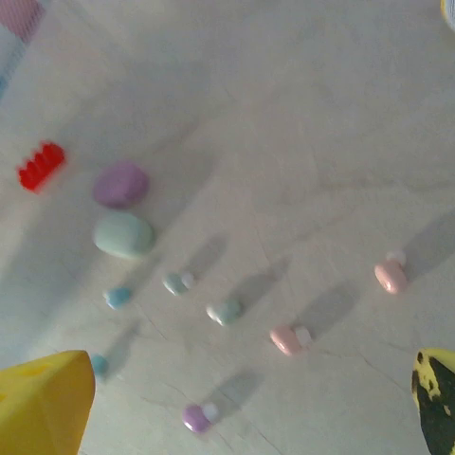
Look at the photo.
If you slide a card upward over the picture from the bottom, which of the pink bud or the small red toothed brick @ column 41, row 167 disappears sooner?
The pink bud.
If the pink bud is pushed straight away from the small red toothed brick @ column 41, row 167, which way does the pink bud slide in the image, left or right?
Right.
To grab the small red toothed brick @ column 41, row 167 from the side while staying clear of the pink bud, approach from its left or right side, camera's view?
Left.
